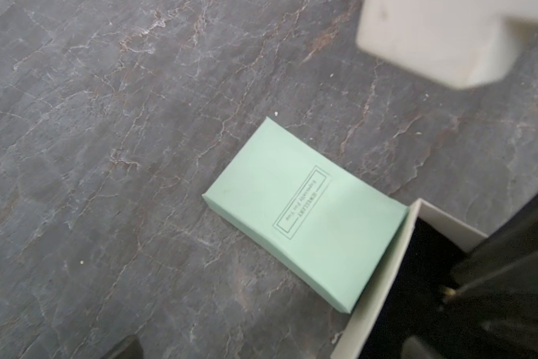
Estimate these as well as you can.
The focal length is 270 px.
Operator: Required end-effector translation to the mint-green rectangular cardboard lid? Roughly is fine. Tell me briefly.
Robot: 0.02 m to the right, 0.02 m up and 0.04 m forward, gripper frame.
